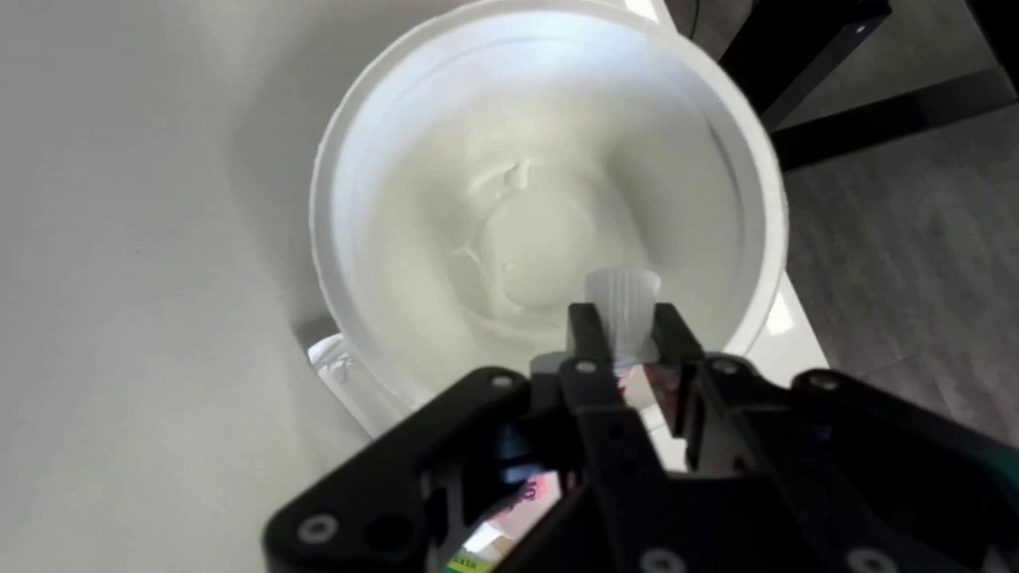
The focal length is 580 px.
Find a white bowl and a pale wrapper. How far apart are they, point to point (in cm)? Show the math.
White bowl: at (397, 200), depth ≈ 21.8 cm
Pale wrapper: at (362, 390), depth ≈ 22.4 cm
Difference across the image ≈ 7.4 cm
Depth difference = 22.4 - 21.8 = 0.6 cm
Total distance = √(difference across the image² + depth difference²) = √(7.4² + 0.6²) = 7.4 cm
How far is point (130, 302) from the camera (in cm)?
22.9
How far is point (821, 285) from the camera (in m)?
1.159
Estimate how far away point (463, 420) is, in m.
0.106
